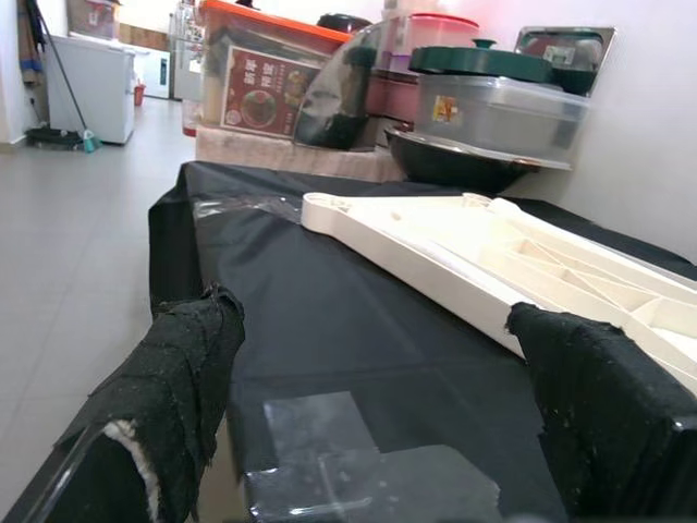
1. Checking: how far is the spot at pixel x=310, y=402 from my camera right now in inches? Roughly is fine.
~10 inches.
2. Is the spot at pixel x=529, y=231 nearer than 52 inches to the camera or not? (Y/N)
Y.
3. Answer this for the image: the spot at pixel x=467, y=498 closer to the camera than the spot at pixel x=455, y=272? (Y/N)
Y.
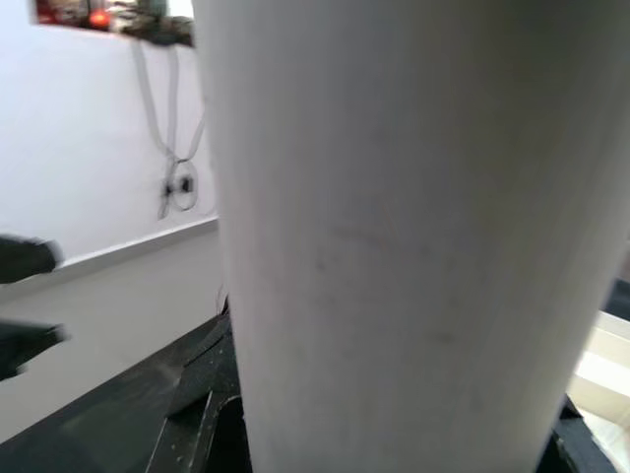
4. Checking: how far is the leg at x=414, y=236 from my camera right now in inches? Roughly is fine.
~2 inches.
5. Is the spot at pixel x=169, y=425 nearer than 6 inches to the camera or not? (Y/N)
Y.
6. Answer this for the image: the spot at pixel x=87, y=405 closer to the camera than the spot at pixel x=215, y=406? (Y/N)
N.
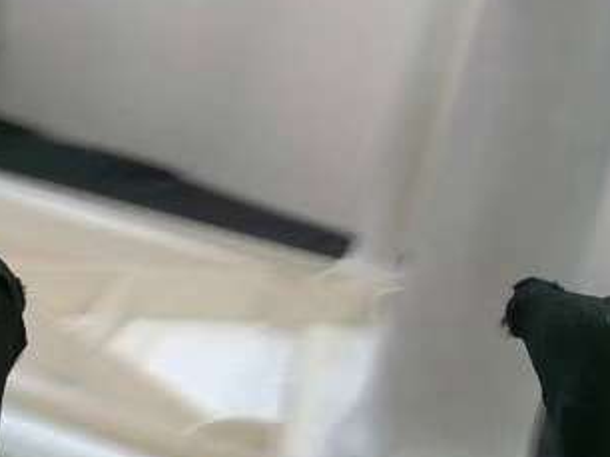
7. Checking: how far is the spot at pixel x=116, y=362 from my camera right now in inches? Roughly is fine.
~16 inches.
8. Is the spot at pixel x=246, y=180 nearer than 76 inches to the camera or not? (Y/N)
Y.
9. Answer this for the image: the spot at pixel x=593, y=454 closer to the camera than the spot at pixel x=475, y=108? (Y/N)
Y.
